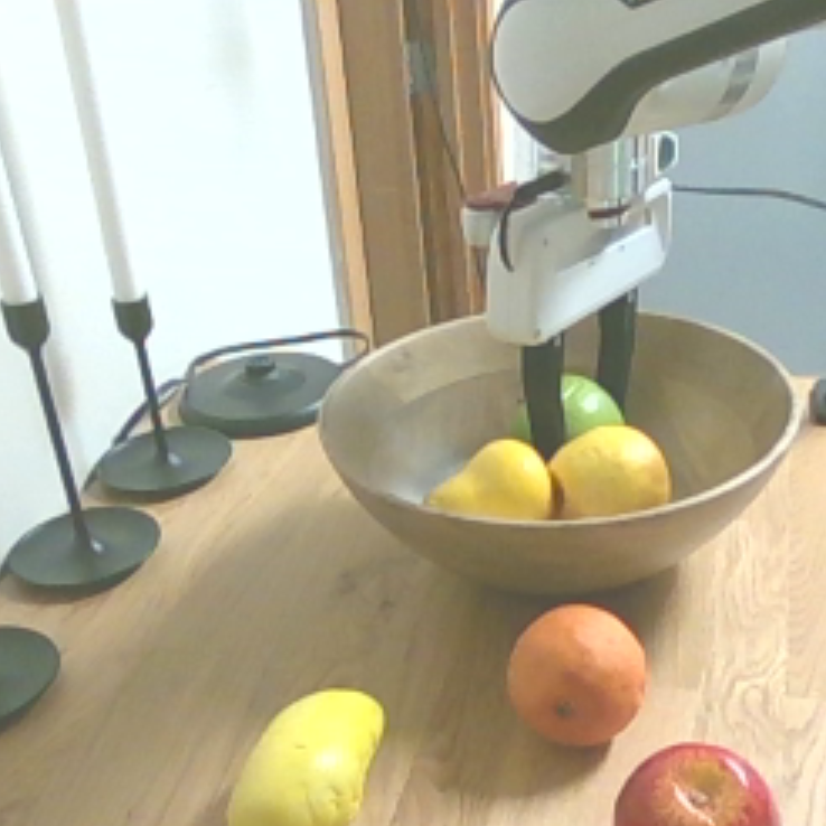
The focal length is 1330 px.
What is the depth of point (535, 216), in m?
0.801
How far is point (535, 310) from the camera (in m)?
0.807
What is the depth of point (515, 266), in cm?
80.0
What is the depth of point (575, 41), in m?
0.665
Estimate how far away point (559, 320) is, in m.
0.836
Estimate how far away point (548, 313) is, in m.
0.822
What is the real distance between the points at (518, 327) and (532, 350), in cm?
5.1
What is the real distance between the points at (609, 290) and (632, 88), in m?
0.235
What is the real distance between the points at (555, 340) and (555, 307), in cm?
3.1
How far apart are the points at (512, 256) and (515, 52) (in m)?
0.140
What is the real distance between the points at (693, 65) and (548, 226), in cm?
17.9
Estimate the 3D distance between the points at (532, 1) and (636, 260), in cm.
26.3
